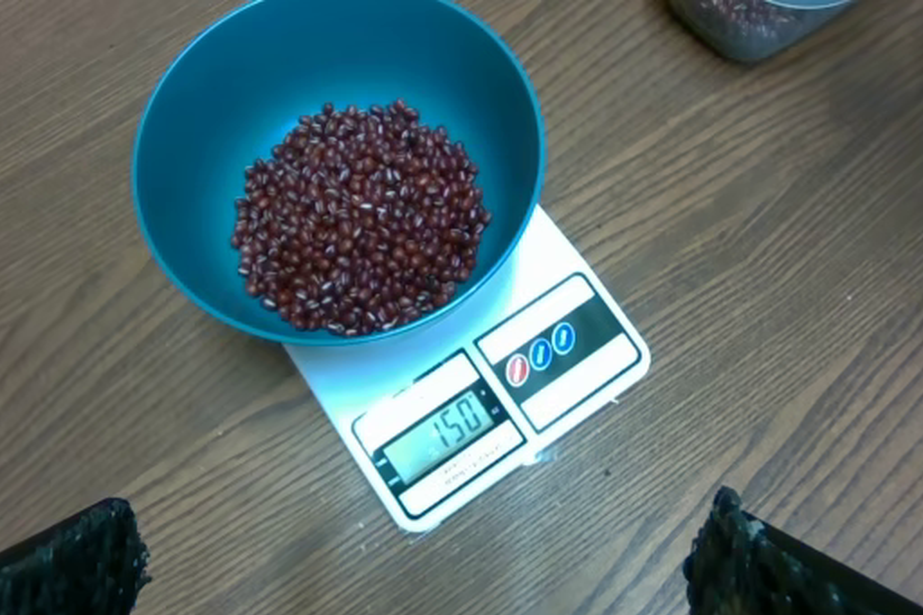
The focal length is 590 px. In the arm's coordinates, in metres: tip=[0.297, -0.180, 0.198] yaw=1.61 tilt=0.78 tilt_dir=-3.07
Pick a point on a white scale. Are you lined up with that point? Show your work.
White scale: at (572, 361)
Where the gripper would land, going straight down: (438, 525)
Error right in the image ≈ 0.067 m
Error up in the image ≈ 0.079 m
Image right, in the arm's axes = (cos(yaw), sin(yaw)) = (cos(1.61), sin(1.61)) = (-0.039, 0.999)
Image up, in the arm's axes = (-sin(yaw), cos(yaw)) = (-0.999, -0.039)
Move = error right × image right + error up × image up = 0.067 × (-0.039, 0.999) + 0.079 × (-0.999, -0.039) = (-0.082, 0.064) m
New position = tip + move = (0.297, -0.180) + (-0.082, 0.064) = (0.215, -0.116) m
Distance to move = √((-0.082)² + 0.064²) = 0.104 m
Lined up (within 0.02 m)? 0.104 ≥ 0.02, so no
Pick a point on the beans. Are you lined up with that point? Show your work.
Beans: at (363, 215)
Where the gripper would land, going straight down: (438, 525)
Error right in the image ≈ -0.035 m
Error up in the image ≈ 0.137 m
Image right, in the arm's axes = (cos(yaw), sin(yaw)) = (cos(1.61), sin(1.61)) = (-0.039, 0.999)
Image up, in the arm's axes = (-sin(yaw), cos(yaw)) = (-0.999, -0.039)
Move = error right × image right + error up × image up = -0.035 × (-0.039, 0.999) + 0.137 × (-0.999, -0.039) = (-0.135, -0.040) m
New position = tip + move = (0.297, -0.180) + (-0.135, -0.040) = (0.162, -0.220) m
Distance to move = √((-0.135)² + (-0.040)²) = 0.141 m
Lined up (within 0.02 m)? 0.141 ≥ 0.02, so no
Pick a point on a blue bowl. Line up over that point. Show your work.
Blue bowl: at (191, 109)
Where the gripper would land, going straight down: (438, 525)
Error right in the image ≈ -0.112 m
Error up in the image ≈ 0.179 m
Image right, in the arm's axes = (cos(yaw), sin(yaw)) = (cos(1.61), sin(1.61)) = (-0.039, 0.999)
Image up, in the arm's axes = (-sin(yaw), cos(yaw)) = (-0.999, -0.039)
Move = error right × image right + error up × image up = -0.112 × (-0.039, 0.999) + 0.179 × (-0.999, -0.039) = (-0.174, -0.119) m
New position = tip + move = (0.297, -0.180) + (-0.174, -0.119) = (0.123, -0.299) m
Distance to move = √((-0.174)² + (-0.119)²) = 0.211 m
Lined up before moving (within 0.02 m)? 0.211 ≥ 0.02, so no
